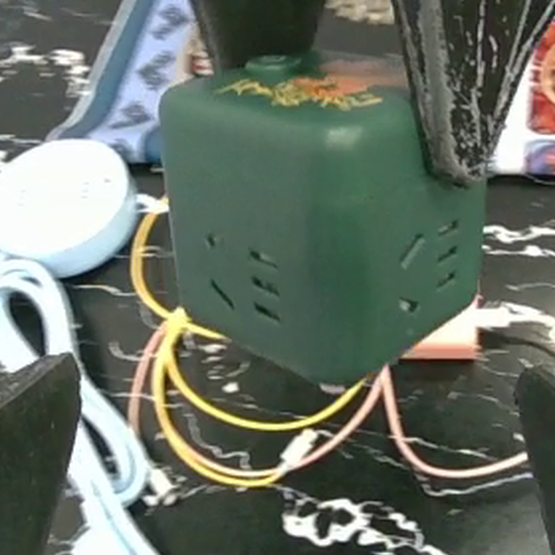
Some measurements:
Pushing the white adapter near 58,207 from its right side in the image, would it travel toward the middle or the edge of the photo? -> the edge
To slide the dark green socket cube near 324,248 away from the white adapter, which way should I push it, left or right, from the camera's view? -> right
